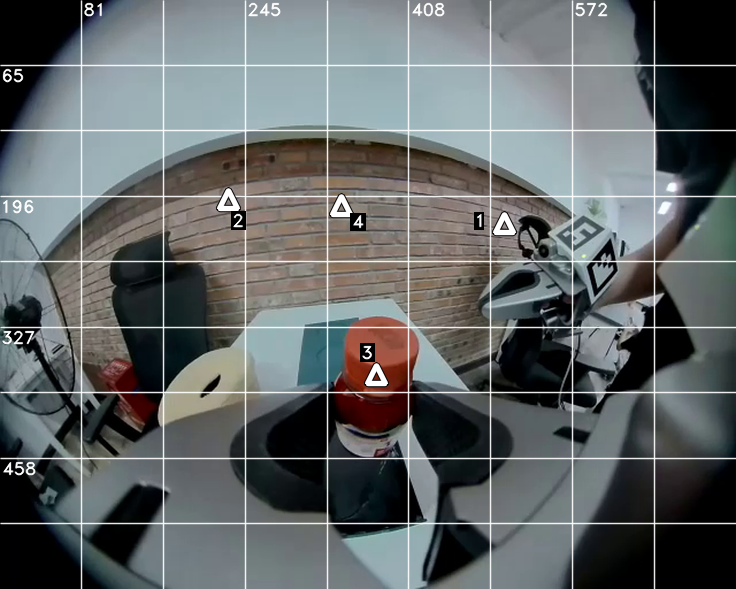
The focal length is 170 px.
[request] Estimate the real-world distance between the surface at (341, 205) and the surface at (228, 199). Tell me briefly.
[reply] Around 484 mm, point to point.
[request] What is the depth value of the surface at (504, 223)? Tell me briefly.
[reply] Close to 932 mm.
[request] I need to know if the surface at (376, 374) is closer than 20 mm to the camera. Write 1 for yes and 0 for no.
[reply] 0
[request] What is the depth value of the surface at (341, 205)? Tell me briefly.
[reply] About 679 mm from the camera.
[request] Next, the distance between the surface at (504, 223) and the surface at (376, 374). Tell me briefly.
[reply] Close to 1344 mm.
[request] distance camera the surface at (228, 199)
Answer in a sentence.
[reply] The surface at (228, 199) sits about 545 mm away.
